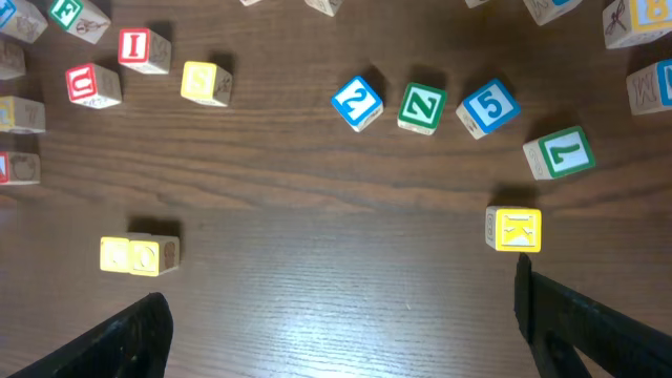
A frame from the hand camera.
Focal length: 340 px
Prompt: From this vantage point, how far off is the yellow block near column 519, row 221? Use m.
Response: ~0.240 m.

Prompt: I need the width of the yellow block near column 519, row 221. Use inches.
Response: ~1.2 in.

